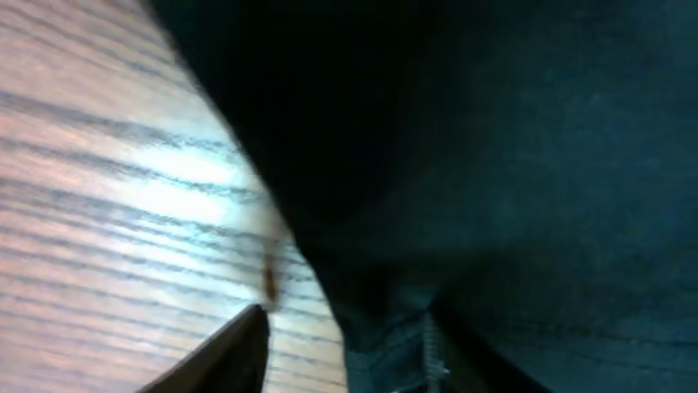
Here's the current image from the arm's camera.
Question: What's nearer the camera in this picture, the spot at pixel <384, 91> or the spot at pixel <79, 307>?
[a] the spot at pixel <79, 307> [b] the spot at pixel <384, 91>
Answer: b

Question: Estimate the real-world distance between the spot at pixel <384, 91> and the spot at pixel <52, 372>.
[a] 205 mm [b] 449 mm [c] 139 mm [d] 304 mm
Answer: c

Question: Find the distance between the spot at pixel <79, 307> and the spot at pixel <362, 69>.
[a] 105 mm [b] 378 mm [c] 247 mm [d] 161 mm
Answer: a

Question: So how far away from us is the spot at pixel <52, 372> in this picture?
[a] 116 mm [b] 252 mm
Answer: a

